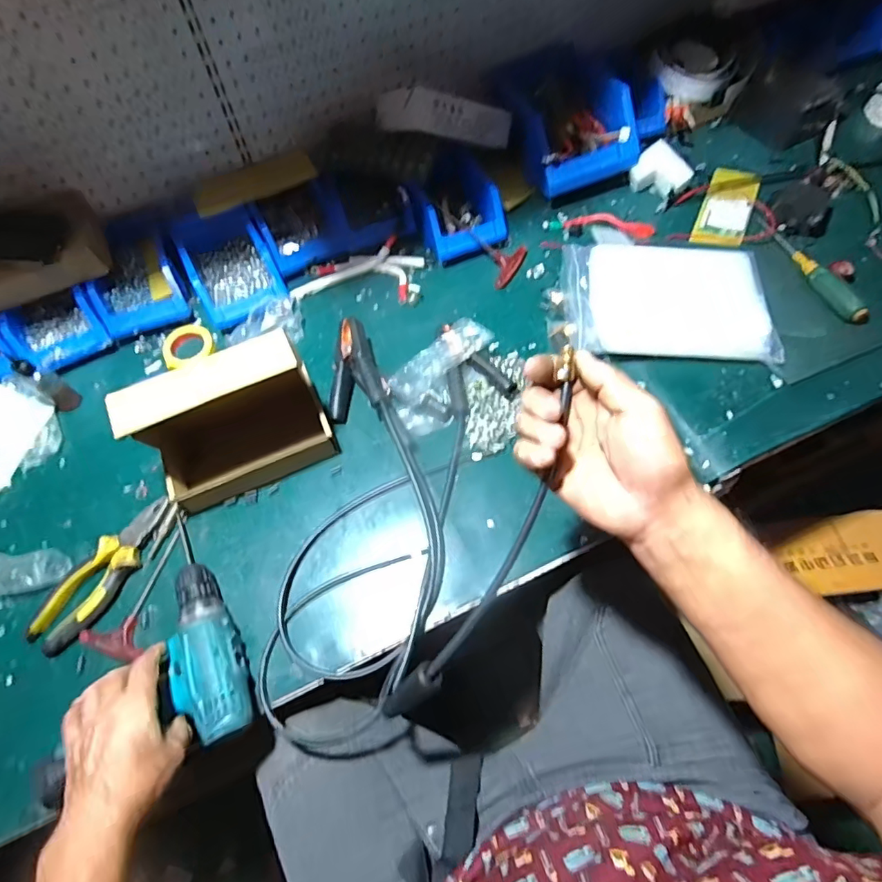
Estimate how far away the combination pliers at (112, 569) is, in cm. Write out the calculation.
Opposite edges: (171, 504), (41, 649)
Real size across the line of sight: about 23.0 cm
Apparent size = sqrt((171 - 41)^2 + (649 - 504)^2) = 195 px
Focal length: about 510 px
Distance from the camera = focal length * real size / apparent size = 510 * 23.0 / 195 = 60.2 cm
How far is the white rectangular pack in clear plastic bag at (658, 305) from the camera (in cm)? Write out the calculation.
Opposite edges: (564, 298), (769, 309)
Real size across the line of sight: about 28.7 cm
Apparent size = sqrt((769 - 564)^2 + (309 - 298)^2) = 205 px
Distance from the camera = focal length * real size / apparent size = 510 * 28.7 / 205 = 71.4 cm
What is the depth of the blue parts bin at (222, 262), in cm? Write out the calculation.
Opposite edges: (190, 216), (241, 324)
Real size across the line of sight: about 17.7 cm
Apparent size = sqrt((241 - 190)^2 + (324 - 216)^2) = 119 px
Distance from the camera = focal length * real size / apparent size = 510 * 17.7 / 119 = 75.9 cm
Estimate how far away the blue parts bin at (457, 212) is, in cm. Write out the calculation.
Opposite edges: (441, 151), (476, 255)
Real size across the line of sight: about 16.9 cm
Apparent size = sqrt((476 - 441)^2 + (255 - 151)^2) = 110 px
Distance from the camera = focal length * real size / apparent size = 510 * 16.9 / 110 = 78.4 cm
